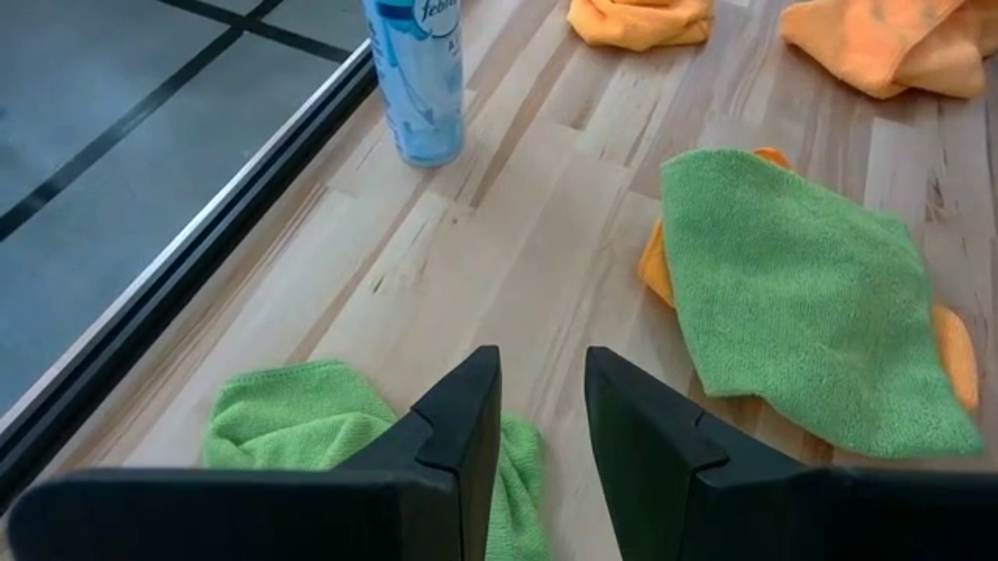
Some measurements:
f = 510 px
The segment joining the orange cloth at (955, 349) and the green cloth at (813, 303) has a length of 11.3 cm.
